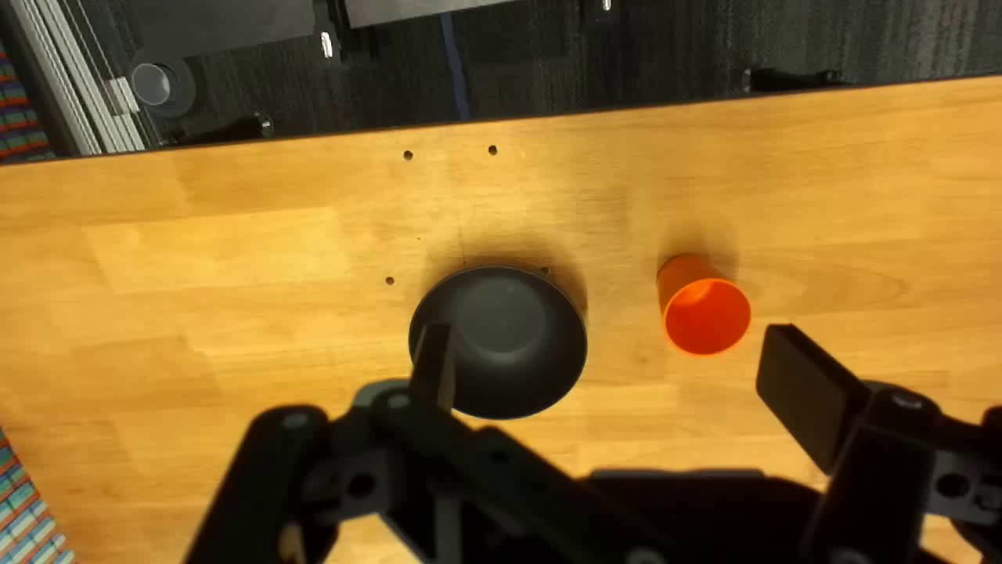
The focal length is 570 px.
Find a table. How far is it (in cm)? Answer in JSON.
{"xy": [234, 258], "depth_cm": 60.7}
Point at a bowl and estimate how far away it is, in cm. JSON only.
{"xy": [501, 338], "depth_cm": 61.9}
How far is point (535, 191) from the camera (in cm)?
55.3
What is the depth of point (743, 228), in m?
0.555
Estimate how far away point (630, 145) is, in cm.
52.9
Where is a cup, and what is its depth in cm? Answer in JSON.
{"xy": [705, 313], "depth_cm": 56.9}
